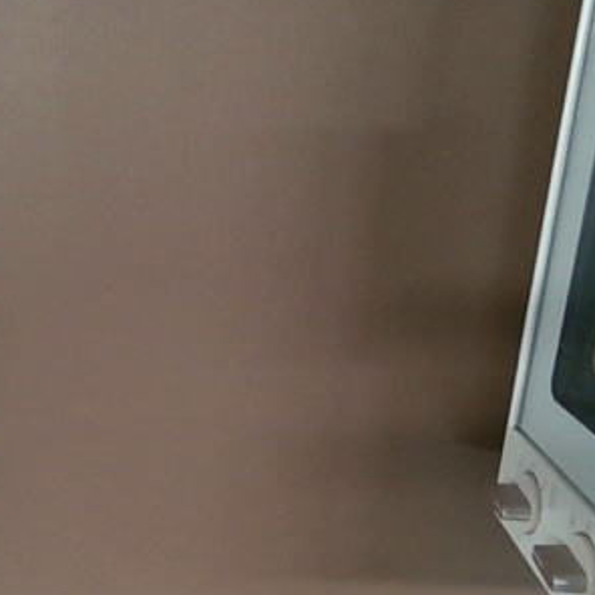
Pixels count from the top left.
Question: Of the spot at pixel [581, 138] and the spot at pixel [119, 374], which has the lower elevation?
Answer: It's the spot at pixel [119, 374].

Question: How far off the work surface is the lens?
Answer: It's 49.8 cm up.

